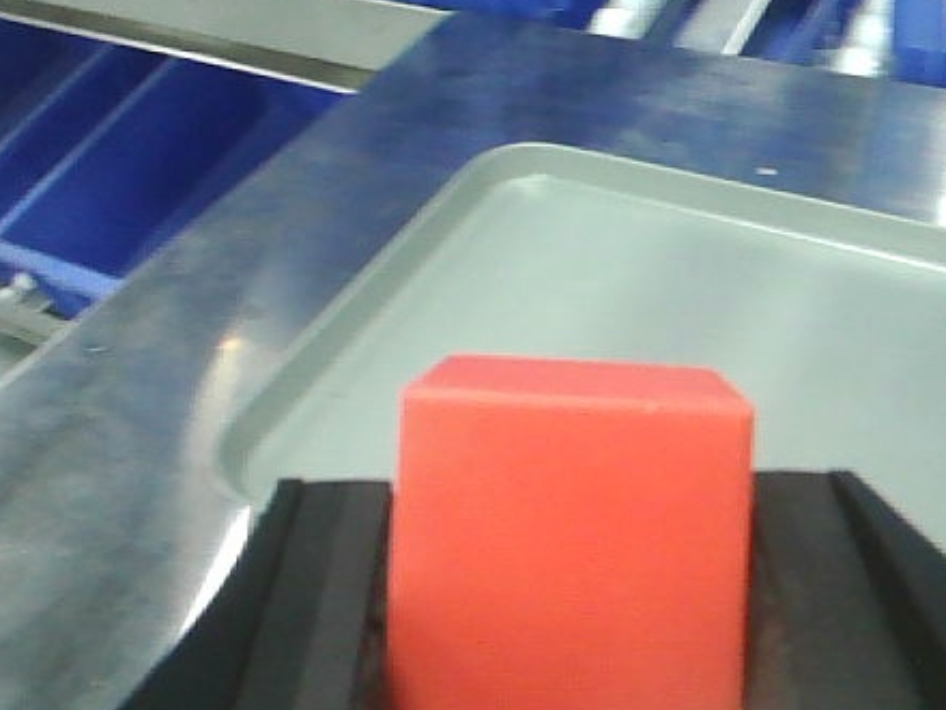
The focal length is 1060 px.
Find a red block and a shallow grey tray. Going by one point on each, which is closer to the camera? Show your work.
Red block: pixel (570, 556), depth ~ 10.1 cm
Shallow grey tray: pixel (824, 315), depth ~ 44.6 cm
Comparison: 10.1 < 44.6
Closer to the camera: red block
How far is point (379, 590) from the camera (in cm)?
9.8
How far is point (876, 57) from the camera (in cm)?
66.4
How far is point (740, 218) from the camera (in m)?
0.486
